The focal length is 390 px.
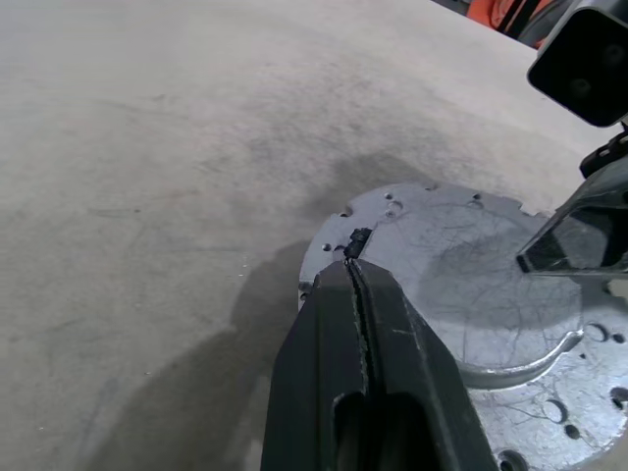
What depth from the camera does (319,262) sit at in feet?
0.403

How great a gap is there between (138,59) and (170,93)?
3.5cm

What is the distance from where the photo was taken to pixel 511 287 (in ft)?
0.352

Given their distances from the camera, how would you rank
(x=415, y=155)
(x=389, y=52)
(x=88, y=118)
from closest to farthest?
(x=88, y=118), (x=415, y=155), (x=389, y=52)

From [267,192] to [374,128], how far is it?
0.091 meters

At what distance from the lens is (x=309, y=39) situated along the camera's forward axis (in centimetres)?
27.8

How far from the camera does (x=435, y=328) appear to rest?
99 millimetres

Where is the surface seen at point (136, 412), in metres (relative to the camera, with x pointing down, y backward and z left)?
(0.045, -0.097, 0.045)

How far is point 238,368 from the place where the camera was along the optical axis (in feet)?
0.365

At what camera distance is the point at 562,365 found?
96mm

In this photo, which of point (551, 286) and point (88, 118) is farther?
point (88, 118)

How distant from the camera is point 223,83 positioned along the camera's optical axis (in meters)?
0.209

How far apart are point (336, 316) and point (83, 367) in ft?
0.243

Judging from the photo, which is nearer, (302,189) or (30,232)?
(30,232)

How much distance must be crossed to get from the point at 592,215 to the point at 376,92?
17.0 cm

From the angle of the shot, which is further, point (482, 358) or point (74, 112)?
point (74, 112)

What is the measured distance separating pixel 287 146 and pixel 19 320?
128 millimetres

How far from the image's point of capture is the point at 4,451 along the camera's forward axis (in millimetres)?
85

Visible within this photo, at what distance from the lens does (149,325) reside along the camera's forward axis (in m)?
0.112

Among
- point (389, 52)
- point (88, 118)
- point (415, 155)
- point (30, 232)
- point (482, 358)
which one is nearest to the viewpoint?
point (482, 358)

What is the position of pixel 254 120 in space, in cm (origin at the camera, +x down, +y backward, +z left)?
(-5.9, -19.5, 3.0)

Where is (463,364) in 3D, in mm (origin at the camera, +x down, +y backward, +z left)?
(31, -93, -37)
